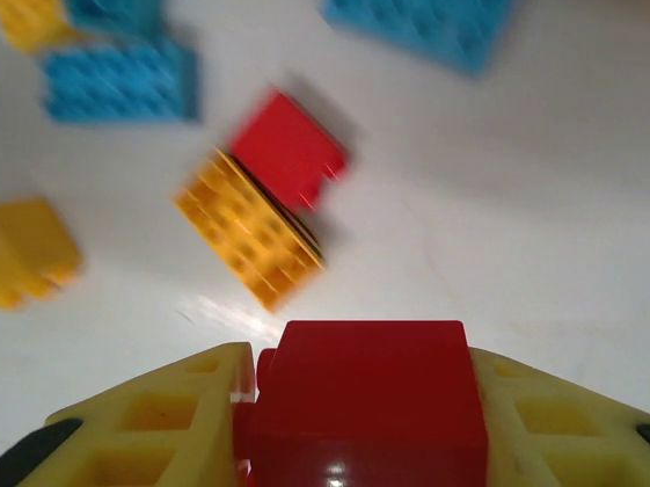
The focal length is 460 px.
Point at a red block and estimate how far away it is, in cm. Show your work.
Position in the image: (366, 405)
Endpoints: (255, 404), (480, 404)
Size in pixels = 480 - 255 = 225 px
Actual size ~ 3.4 cm
Depth = focal length * actual size / size in pixels = 460 * 3.4 / 225 = 7.0 cm
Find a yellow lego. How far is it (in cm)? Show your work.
Position in the image: (260, 240)
Endpoints: (198, 173), (299, 282)
Size in pixels = sqrt((299 - 198)**2 + (282 - 173)**2) = 149 px
Actual size ~ 5.9 cm
Depth = focal length * actual size / size in pixels = 460 * 5.9 / 149 = 18.2 cm
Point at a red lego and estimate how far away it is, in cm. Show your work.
Position in the image: (283, 147)
Endpoints: (251, 120), (320, 182)
Size in pixels = sqrt((320 - 251)**2 + (182 - 120)**2) = 93 px
Actual size ~ 3.7 cm
Depth = focal length * actual size / size in pixels = 460 * 3.7 / 93 = 18.3 cm
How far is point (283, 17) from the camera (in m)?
0.188
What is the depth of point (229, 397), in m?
0.069
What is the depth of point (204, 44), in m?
0.196
